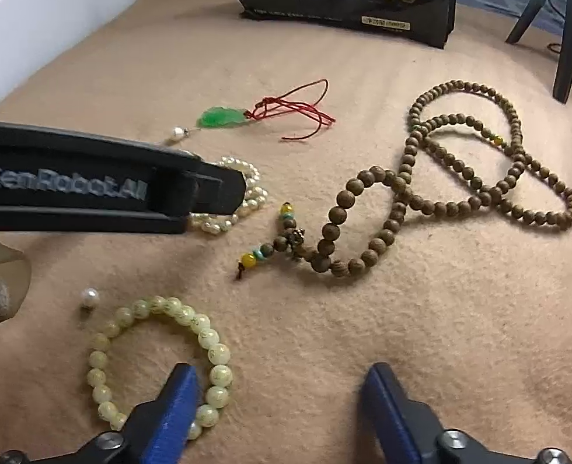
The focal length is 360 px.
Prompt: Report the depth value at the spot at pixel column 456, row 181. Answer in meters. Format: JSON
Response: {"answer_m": 0.165}

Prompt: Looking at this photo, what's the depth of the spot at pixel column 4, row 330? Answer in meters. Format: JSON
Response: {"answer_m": 0.136}

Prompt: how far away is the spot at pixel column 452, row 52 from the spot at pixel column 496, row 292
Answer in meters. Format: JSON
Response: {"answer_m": 0.250}

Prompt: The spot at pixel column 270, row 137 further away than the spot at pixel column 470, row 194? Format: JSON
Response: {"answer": true}

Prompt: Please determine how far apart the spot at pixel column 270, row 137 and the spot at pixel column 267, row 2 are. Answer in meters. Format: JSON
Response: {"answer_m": 0.240}

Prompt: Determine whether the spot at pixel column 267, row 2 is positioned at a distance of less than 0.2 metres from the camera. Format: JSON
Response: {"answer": false}

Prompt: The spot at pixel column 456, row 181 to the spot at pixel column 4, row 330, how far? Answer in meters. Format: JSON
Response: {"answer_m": 0.241}

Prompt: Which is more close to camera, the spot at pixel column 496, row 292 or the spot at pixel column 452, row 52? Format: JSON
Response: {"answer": "spot at pixel column 496, row 292"}

